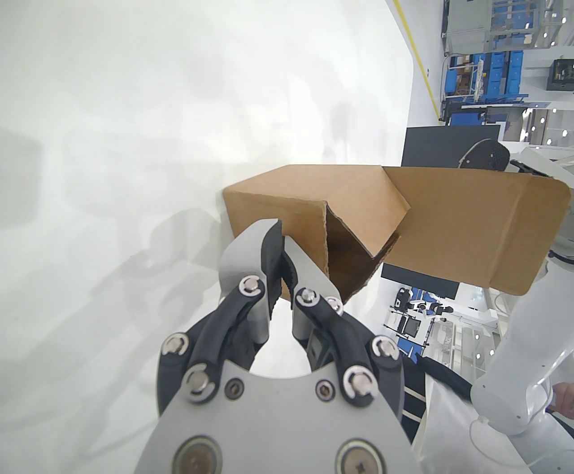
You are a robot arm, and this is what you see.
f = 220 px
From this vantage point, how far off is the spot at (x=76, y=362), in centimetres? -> The depth is 9.7 cm.
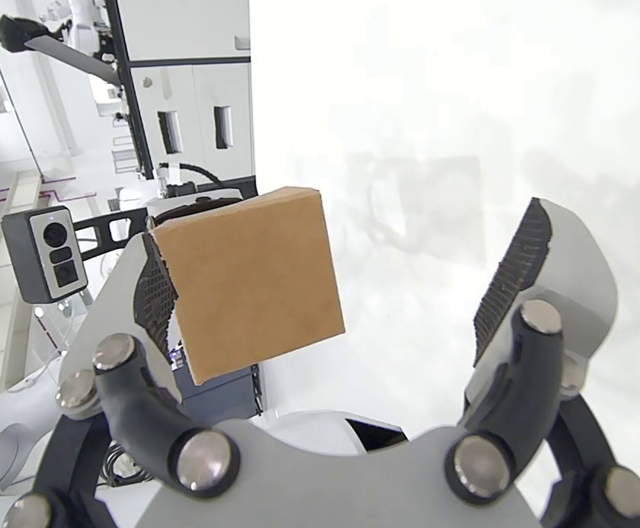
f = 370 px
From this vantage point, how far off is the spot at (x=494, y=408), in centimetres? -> The depth is 6.6 cm.
